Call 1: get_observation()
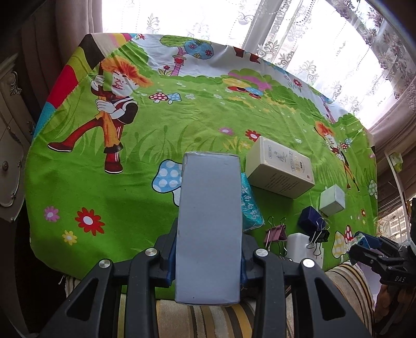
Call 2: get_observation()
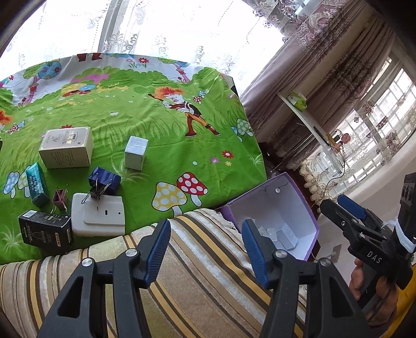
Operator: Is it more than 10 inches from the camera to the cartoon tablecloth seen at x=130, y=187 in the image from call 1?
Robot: no
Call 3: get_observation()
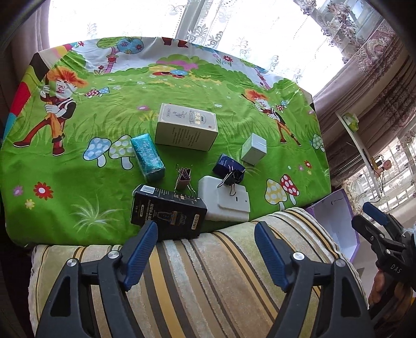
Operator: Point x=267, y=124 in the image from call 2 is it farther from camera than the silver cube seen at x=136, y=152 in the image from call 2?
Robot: yes
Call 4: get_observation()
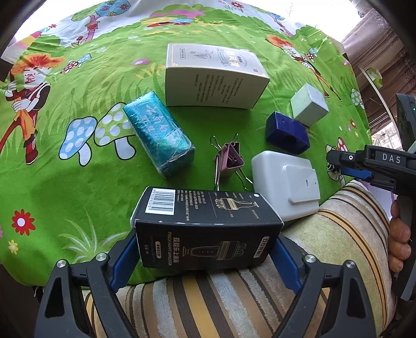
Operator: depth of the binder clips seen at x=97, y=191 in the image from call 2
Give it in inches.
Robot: 7
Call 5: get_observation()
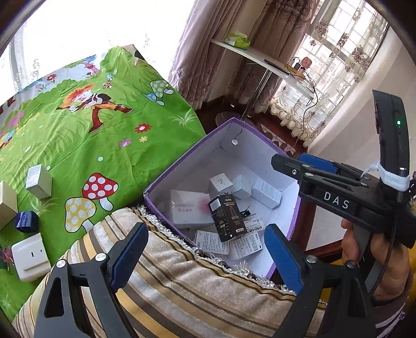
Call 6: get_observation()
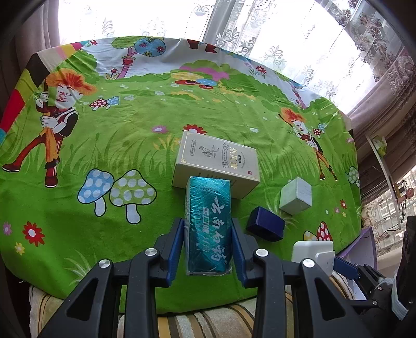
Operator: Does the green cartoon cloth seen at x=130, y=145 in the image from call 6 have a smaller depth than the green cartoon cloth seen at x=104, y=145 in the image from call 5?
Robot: yes
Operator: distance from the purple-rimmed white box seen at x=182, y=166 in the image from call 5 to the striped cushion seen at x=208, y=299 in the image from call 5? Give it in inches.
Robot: 9
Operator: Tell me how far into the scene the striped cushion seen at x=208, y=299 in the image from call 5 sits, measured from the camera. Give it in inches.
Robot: 4
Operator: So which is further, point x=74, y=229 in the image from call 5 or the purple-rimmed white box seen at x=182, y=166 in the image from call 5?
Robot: purple-rimmed white box seen at x=182, y=166 in the image from call 5
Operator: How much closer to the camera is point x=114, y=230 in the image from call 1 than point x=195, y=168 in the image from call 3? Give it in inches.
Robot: 4
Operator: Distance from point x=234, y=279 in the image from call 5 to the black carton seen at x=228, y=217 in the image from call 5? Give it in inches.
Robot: 7
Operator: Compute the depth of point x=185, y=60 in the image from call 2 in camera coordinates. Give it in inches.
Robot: 24
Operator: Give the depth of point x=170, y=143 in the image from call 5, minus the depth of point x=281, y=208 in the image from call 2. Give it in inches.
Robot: -9
